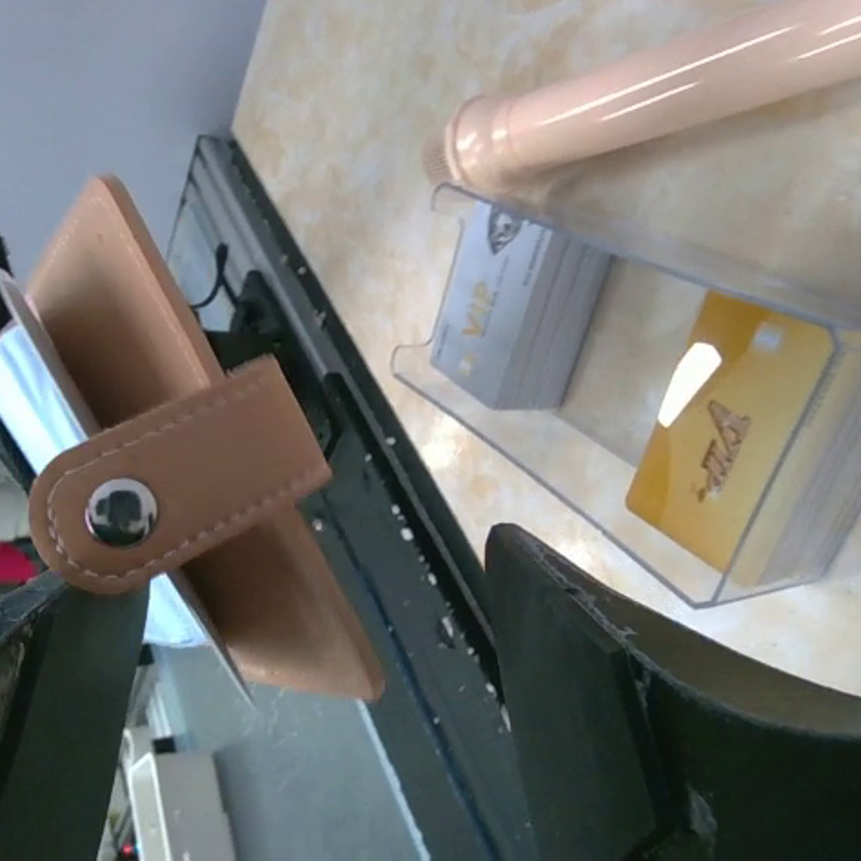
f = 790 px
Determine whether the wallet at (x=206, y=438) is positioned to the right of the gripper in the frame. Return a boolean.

false

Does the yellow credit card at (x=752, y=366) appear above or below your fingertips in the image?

above

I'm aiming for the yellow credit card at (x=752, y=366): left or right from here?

right

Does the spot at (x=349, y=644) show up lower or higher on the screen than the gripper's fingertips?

lower

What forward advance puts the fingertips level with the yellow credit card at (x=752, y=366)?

roughly 9.4 cm

